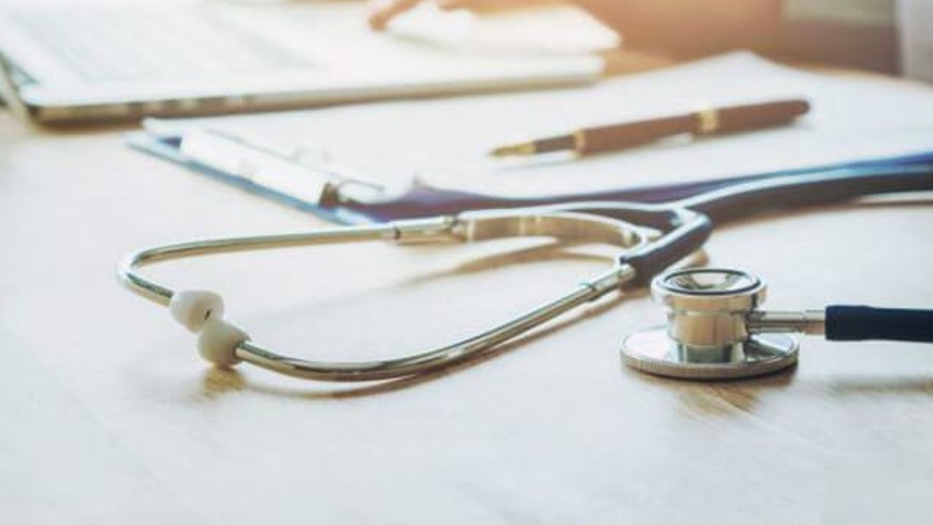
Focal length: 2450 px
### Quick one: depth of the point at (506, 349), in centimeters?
65.5 cm

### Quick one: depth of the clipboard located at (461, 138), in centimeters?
88.7 cm

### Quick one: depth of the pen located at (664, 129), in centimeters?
86.7 cm

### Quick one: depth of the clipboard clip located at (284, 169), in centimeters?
78.6 cm

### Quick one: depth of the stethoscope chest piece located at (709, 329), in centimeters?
63.9 cm

